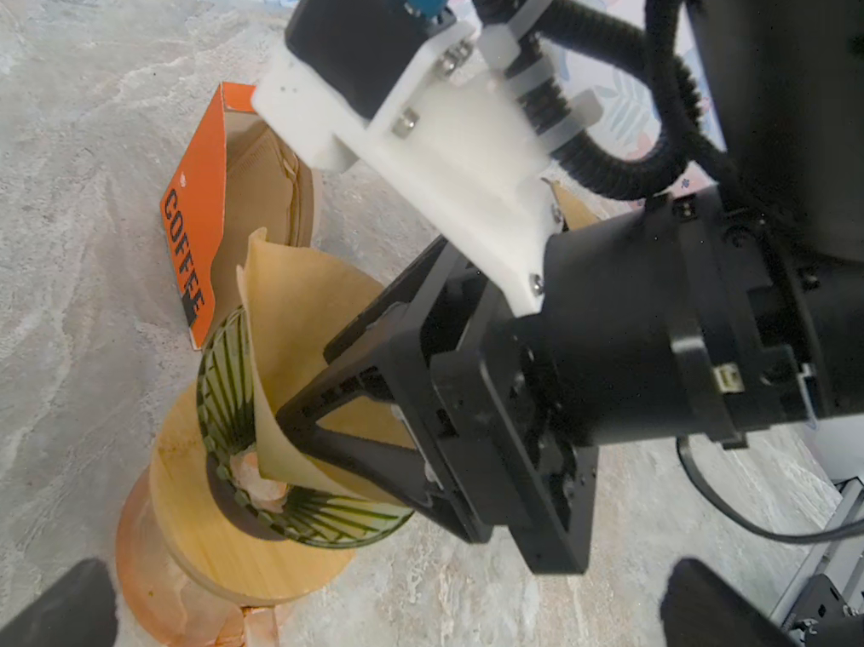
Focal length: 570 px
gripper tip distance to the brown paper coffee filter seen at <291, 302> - 13.9 centimeters
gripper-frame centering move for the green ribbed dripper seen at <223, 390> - 5.8 centimeters to the left, 3.9 centimeters down
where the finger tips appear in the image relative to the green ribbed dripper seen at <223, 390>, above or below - below
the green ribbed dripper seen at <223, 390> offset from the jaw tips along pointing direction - 9.8 centimeters
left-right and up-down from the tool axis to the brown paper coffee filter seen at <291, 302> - 3.8 centimeters to the left, 2.6 centimeters down
